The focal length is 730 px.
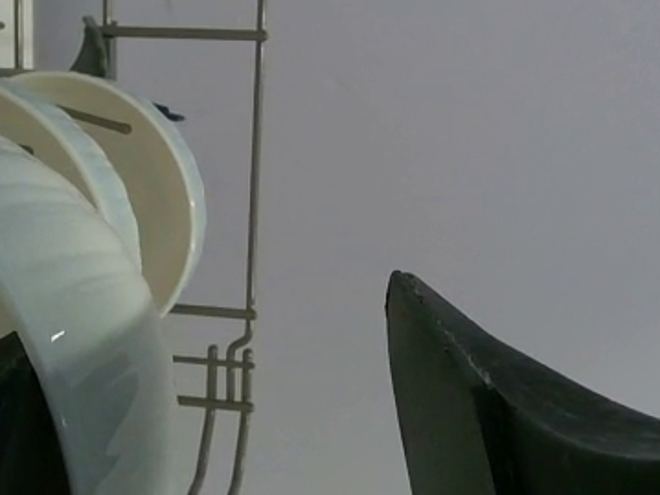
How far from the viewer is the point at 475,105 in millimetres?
499

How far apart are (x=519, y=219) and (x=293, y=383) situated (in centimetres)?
19.9

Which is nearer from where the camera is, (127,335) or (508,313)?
(127,335)

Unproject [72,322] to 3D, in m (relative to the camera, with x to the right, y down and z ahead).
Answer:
(-0.037, 0.011, 0.102)

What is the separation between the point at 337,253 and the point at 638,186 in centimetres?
20.8

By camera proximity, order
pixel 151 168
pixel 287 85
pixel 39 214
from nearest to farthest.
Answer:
pixel 39 214, pixel 151 168, pixel 287 85

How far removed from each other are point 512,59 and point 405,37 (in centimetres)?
7.3

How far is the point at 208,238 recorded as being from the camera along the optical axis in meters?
0.523

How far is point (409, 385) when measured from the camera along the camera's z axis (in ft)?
0.421

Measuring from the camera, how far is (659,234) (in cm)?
50.4

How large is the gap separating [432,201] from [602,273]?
0.408ft

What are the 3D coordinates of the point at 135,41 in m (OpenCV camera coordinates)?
(-0.139, -0.146, 0.500)

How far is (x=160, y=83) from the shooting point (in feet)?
1.656

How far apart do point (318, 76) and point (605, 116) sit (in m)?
0.195

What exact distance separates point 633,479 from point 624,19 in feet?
1.634

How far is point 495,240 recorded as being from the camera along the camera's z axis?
514mm

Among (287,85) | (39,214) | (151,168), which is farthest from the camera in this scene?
(287,85)

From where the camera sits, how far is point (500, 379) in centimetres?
9.2

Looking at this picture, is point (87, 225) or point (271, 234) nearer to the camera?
point (87, 225)

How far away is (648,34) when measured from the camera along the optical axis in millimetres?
485

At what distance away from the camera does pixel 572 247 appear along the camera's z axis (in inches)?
20.10

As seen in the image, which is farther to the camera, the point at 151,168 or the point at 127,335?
the point at 151,168

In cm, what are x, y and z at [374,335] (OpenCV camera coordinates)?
(3.1, 6.3, 53.2)
